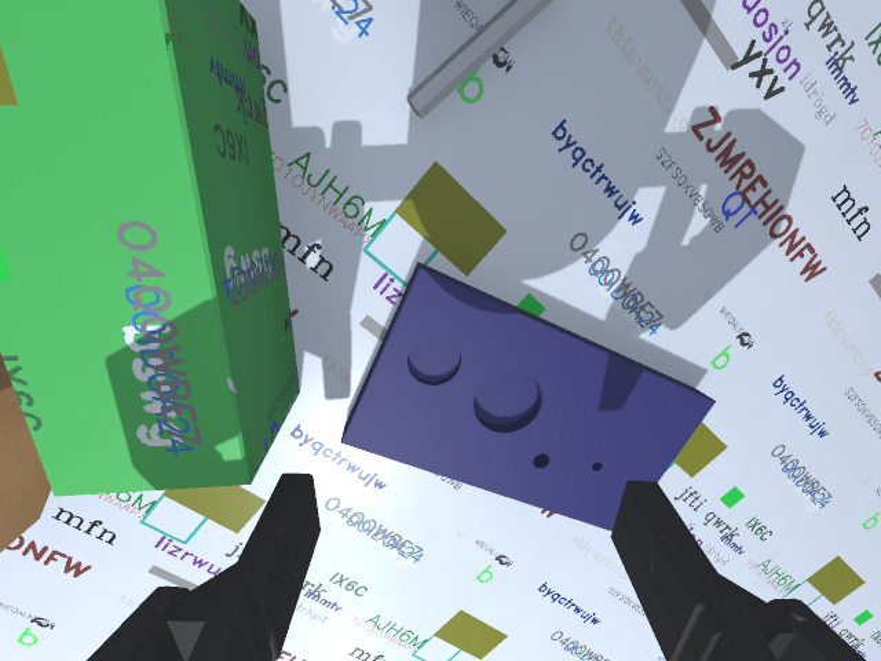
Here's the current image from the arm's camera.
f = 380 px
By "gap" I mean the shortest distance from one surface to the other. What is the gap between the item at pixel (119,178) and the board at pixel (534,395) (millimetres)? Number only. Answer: 23
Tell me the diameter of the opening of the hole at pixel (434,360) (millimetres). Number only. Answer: 21
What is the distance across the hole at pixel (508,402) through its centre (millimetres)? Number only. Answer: 29
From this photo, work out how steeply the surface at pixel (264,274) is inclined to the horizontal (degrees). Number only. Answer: 90
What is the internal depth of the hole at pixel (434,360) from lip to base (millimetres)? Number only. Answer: 4
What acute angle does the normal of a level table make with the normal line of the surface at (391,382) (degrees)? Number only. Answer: 0
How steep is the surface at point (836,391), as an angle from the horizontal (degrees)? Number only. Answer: 0
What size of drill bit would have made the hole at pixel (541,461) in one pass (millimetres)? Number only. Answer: 8
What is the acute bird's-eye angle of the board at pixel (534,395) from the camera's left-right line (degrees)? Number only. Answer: 25
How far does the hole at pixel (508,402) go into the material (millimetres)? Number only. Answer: 6
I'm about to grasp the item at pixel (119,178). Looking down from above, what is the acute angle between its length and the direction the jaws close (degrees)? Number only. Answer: 89
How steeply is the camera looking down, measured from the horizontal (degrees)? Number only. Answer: 71
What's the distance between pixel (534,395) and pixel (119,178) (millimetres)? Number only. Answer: 149
